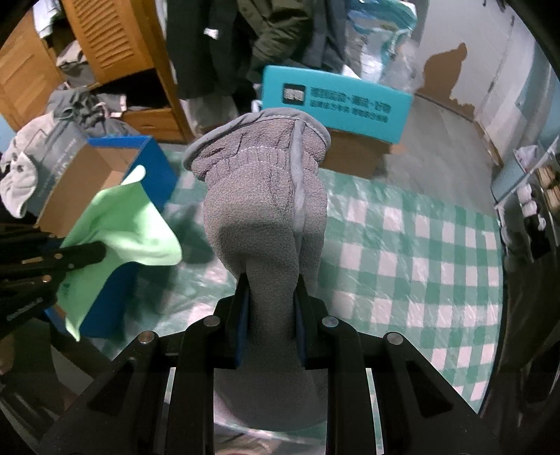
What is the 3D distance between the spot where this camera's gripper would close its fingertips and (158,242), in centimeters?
11.3

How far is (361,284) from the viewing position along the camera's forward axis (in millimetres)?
272

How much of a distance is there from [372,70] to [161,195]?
0.511 meters

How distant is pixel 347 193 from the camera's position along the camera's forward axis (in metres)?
0.310

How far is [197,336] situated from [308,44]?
20.97 inches

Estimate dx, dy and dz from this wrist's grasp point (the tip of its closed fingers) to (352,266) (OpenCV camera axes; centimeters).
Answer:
(11.2, 2.0, 15.3)

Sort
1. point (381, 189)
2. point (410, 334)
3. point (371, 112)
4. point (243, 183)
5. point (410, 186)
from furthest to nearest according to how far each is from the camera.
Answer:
point (410, 186)
point (371, 112)
point (381, 189)
point (410, 334)
point (243, 183)

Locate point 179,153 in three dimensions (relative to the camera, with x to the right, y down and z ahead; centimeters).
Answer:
(-17.6, -14.1, 37.2)

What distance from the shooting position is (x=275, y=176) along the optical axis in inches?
4.06

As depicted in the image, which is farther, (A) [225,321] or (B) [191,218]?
(B) [191,218]

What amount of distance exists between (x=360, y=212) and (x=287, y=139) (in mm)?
229

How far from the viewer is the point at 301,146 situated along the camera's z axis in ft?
0.371

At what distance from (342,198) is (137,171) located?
271mm

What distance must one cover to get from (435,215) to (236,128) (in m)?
0.341

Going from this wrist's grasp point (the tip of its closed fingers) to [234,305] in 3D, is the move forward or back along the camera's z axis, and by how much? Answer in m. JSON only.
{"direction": "back", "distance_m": 0.048}

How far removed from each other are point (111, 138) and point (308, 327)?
1.325 feet

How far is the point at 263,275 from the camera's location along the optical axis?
9.1 cm

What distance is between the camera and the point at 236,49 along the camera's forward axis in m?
0.399

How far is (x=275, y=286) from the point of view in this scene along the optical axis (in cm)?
8.9

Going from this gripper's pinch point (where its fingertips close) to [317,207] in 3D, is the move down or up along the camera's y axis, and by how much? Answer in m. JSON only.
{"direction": "up", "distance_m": 0.047}

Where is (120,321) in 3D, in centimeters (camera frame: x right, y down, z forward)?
(-23.4, 14.8, 25.0)

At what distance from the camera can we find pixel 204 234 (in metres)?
0.293

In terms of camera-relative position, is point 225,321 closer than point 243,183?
Yes

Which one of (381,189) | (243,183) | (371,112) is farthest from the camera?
(371,112)

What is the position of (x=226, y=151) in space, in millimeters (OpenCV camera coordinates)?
(-24, -40, 109)

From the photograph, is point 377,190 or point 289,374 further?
point 377,190

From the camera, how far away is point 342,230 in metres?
0.300
